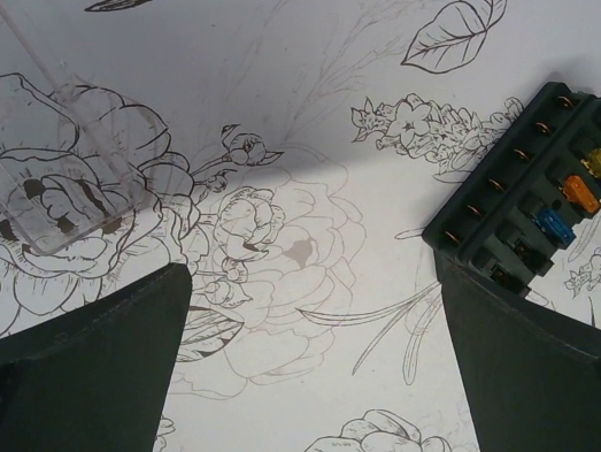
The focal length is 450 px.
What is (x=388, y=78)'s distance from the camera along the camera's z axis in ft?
0.606

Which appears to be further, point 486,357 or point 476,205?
point 476,205

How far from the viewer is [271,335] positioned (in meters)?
0.207

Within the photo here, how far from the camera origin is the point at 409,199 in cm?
20.3

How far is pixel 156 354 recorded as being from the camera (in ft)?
0.405

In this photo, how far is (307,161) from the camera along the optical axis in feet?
0.614

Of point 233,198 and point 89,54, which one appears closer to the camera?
point 89,54

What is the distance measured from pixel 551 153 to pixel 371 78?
0.272 ft

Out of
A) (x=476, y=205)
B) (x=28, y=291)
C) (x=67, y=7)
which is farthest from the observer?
(x=476, y=205)

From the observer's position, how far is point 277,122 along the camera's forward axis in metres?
0.180

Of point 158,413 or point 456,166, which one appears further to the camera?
point 456,166

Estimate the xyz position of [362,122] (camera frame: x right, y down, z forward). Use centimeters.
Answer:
(2.6, -4.4, 18.8)

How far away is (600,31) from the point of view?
7.88 inches

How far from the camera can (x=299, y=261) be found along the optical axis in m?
0.200

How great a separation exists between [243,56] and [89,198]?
0.079 metres

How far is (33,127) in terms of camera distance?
0.161 meters

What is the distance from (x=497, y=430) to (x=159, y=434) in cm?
16.0

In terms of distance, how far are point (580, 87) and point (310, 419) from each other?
0.683 ft

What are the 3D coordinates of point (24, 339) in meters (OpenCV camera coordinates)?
(-0.052, 0.021, 0.086)

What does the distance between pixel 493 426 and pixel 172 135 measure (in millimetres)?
142

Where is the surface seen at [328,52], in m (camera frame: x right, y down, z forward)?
(0.011, -0.069, 0.176)

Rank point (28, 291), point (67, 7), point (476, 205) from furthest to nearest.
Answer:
point (476, 205) → point (28, 291) → point (67, 7)
